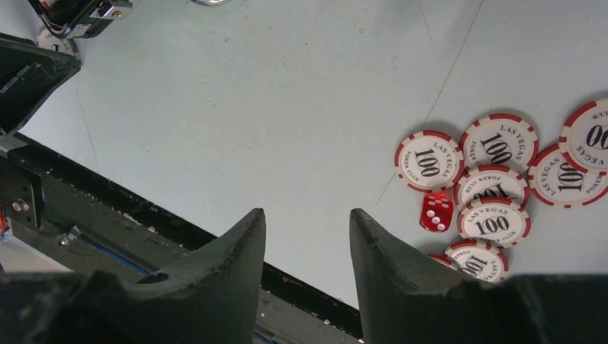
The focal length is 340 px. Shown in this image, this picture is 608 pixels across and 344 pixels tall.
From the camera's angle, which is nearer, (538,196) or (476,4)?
(476,4)

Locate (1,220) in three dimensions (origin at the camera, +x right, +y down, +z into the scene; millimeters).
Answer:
(-328, 52, 363)

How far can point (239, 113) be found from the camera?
236 mm

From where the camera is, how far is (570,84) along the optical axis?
166 mm

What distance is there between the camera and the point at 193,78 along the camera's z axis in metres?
0.237

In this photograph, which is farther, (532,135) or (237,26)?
(237,26)

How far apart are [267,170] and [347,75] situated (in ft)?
0.294

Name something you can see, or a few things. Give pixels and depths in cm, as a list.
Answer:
- black base rail [131, 213]: 31.4 cm
- small red die [435, 211]: 20.0 cm

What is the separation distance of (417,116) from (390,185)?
0.048m

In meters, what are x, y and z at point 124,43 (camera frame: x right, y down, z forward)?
(-0.131, -0.094, 0.244)

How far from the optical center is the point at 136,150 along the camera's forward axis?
0.924 ft

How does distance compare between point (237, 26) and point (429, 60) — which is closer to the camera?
point (429, 60)

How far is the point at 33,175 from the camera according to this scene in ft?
1.100

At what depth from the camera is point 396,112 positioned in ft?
0.657

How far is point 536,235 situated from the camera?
0.200m

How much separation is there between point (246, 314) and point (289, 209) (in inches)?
5.77

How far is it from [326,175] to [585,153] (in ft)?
0.474

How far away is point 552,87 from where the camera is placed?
169mm
